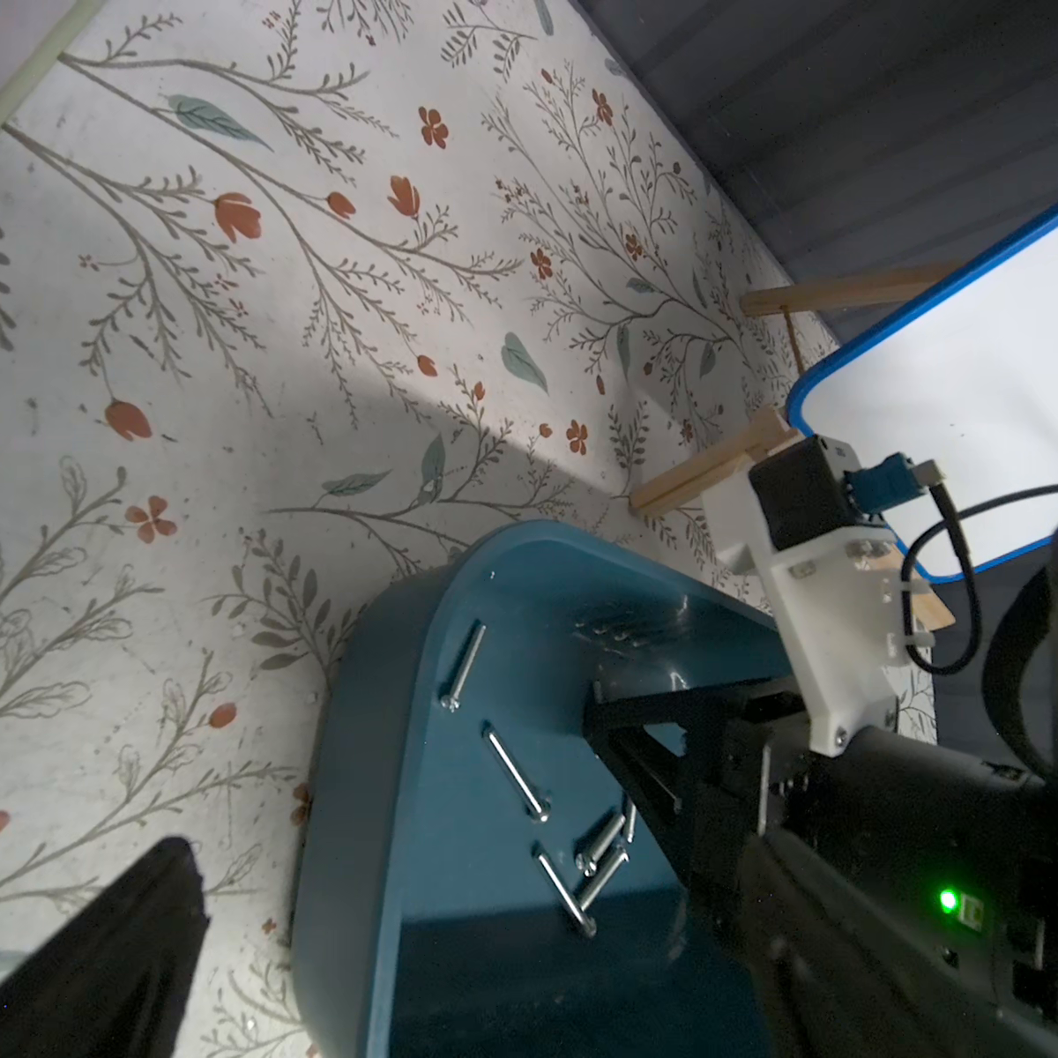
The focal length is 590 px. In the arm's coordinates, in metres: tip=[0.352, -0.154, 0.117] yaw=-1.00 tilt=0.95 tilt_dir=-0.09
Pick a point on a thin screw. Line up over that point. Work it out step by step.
Thin screw: pixel (452, 699)
Where the gripper would land: (241, 782)
Offset right in the picture ≈ 0.070 m
Offset up in the picture ≈ 0.020 m
Picture right, in the arm's axes = (cos(yaw), sin(yaw)) = (cos(-1.00), sin(-1.00)) = (0.540, -0.841)
Picture up, in the arm's axes = (-sin(yaw), cos(yaw)) = (0.841, 0.540)
Move = offset right · picture right + offset up · picture up = 0.070 · (0.540, -0.841) + 0.020 · (0.841, 0.540) = (0.055, -0.048) m
New position = tip + move = (0.352, -0.154) + (0.055, -0.048) = (0.407, -0.202) m
Distance to move = √(0.055² + (-0.048)²) = 0.073 m
Lined up before moving (within 0.02 m)? 0.073 ≥ 0.02, so no
